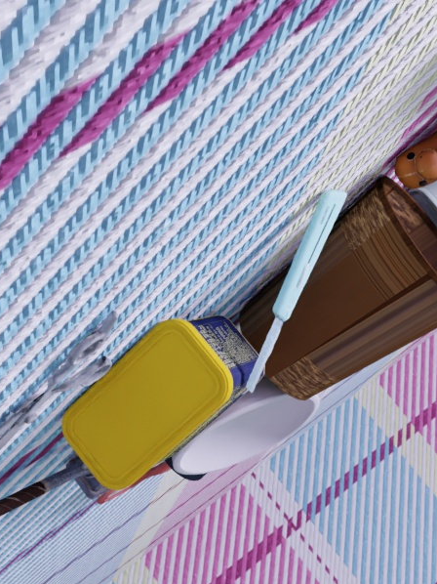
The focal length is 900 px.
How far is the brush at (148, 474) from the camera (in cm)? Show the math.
Edge pixels: (95, 501), (169, 464)
Actual size across the view ~ 9.8 cm
Apparent size = sqrt((169 - 95)**2 + (501 - 464)**2) = 83 px
Distance = focal length * actual size / apparent size = 900 * 9.8 / 83 = 106.3 cm
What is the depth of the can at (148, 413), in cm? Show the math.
Edge pixels: (80, 461), (233, 324)
Actual size across the view ~ 16.3 cm
Apparent size = sqrt((233 - 80)**2 + (461 - 324)**2) = 205 px
Distance = focal length * actual size / apparent size = 900 * 16.3 / 205 = 71.6 cm
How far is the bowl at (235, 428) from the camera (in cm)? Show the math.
Edge pixels: (170, 465), (320, 399)
Actual size across the view ~ 15.4 cm
Apparent size = sqrt((320 - 170)**2 + (465 - 399)**2) = 164 px
Distance = focal length * actual size / apparent size = 900 * 15.4 / 164 = 84.5 cm
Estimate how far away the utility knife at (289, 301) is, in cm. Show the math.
Edge pixels: (339, 190), (245, 388)
Actual size across the view ~ 16.3 cm
Apparent size = sqrt((339 - 245)**2 + (388 - 190)**2) = 219 px
Distance = focal length * actual size / apparent size = 900 * 16.3 / 219 = 67.0 cm
